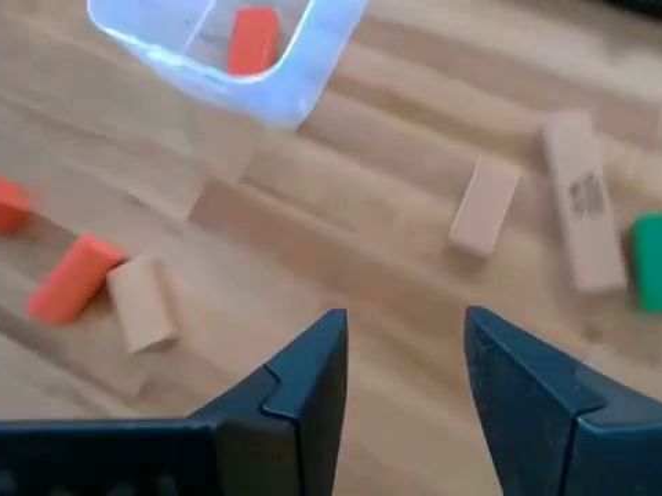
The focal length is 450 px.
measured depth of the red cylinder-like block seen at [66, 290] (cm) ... 30.9
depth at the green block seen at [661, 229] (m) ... 0.277
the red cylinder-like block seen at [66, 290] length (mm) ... 68
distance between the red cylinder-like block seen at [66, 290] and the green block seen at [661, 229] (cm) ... 39.6
